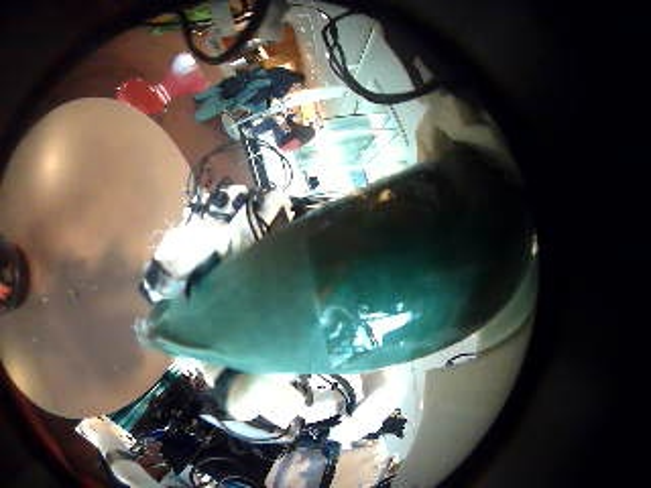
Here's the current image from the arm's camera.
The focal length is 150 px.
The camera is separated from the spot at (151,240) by 371 millimeters.
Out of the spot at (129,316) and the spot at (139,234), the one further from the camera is the spot at (139,234).
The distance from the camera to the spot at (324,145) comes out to 2906 millimeters.
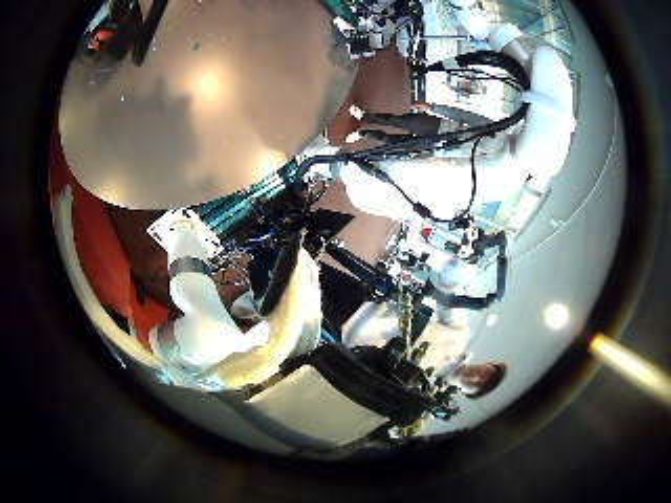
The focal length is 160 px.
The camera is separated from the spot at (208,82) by 206 millimeters.
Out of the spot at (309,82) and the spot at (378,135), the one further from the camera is the spot at (378,135).
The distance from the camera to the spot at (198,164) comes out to 233 millimeters.
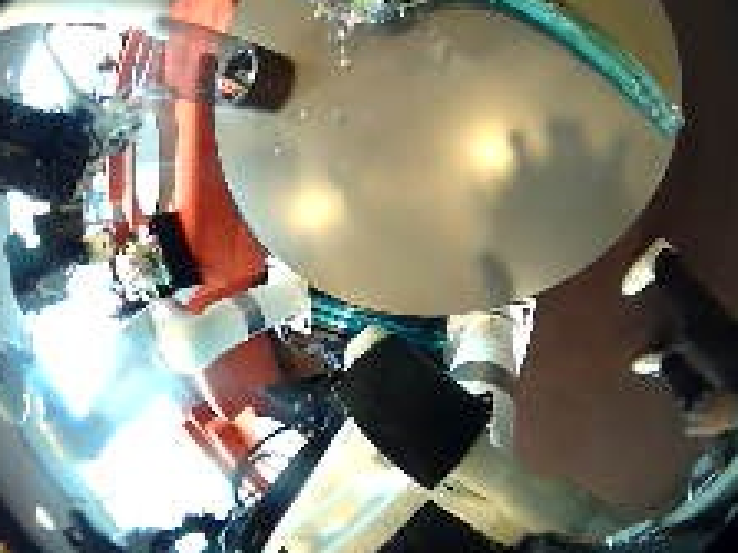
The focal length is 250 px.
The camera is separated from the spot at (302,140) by 378 millimeters.
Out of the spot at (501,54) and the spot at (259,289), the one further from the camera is the spot at (259,289).
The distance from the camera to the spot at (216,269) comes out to 1111 millimeters.
